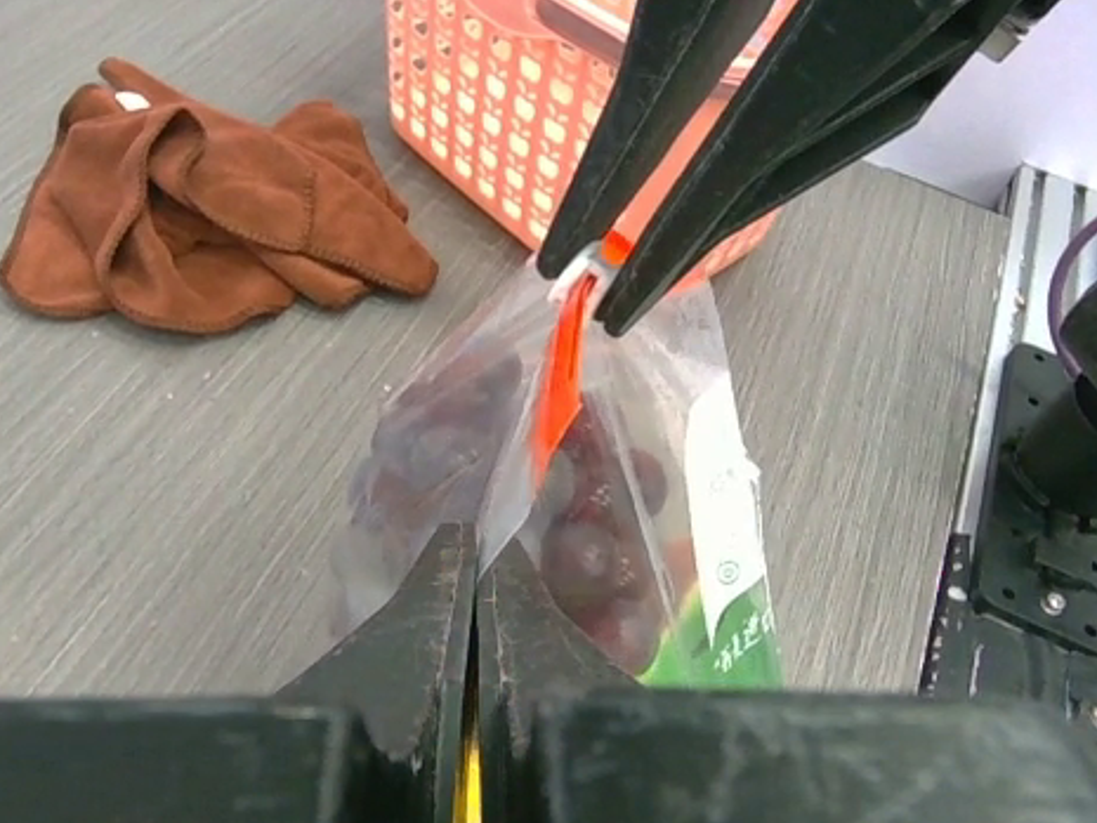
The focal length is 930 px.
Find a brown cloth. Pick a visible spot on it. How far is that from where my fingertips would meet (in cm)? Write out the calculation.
Where the fingertips would meet: pixel (470, 548), depth ≈ 14.9 cm
Brown cloth: pixel (182, 215), depth ≈ 48.7 cm
Ahead = object depth - fingertip depth = 48.7 - 14.9 = 33.8 cm
Right of the fingertips ≈ -15.7 cm
Down from the fingertips ≈ -13.7 cm
Distance = sqrt(ahead^2 + right^2 + down^2) = sqrt(33.8^2 + (-15.7)^2 + (-13.7)^2) = 39.7 cm
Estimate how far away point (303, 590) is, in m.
0.41
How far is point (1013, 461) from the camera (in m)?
0.49
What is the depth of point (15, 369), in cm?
45.4
